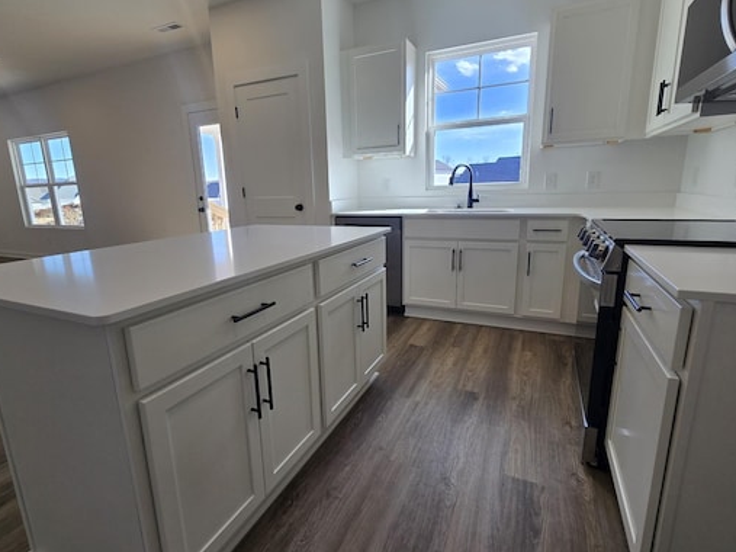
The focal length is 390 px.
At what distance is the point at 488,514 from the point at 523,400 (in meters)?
0.83

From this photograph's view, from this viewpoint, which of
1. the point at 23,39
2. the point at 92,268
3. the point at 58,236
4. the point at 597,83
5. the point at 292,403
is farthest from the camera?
the point at 58,236

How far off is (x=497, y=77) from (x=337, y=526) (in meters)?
3.45

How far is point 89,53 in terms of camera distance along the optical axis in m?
4.36

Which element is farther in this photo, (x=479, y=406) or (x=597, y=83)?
(x=597, y=83)

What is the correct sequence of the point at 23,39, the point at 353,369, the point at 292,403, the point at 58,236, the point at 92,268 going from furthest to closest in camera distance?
the point at 58,236 → the point at 23,39 → the point at 353,369 → the point at 292,403 → the point at 92,268

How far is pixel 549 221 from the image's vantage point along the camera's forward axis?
2763 mm

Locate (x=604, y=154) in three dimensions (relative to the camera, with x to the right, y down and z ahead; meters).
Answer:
(1.81, -0.93, 3.09)

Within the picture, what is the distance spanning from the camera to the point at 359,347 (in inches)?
75.4

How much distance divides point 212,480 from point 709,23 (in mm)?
2313

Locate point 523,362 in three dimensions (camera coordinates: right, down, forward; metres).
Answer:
(0.98, 0.55, 2.52)

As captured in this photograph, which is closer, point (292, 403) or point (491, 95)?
point (292, 403)

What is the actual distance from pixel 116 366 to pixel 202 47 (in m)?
4.71

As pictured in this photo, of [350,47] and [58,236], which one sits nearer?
[350,47]

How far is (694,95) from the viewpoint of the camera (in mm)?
1651

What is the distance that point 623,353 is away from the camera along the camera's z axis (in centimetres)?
140

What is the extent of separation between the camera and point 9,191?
21.3ft

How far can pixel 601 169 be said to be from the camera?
3115 millimetres

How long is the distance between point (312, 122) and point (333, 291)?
7.24 feet

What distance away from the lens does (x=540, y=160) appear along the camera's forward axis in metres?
3.28

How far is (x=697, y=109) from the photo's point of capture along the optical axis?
1.86 meters

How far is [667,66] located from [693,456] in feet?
7.67

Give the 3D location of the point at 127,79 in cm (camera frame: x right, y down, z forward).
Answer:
(-309, -251, 485)
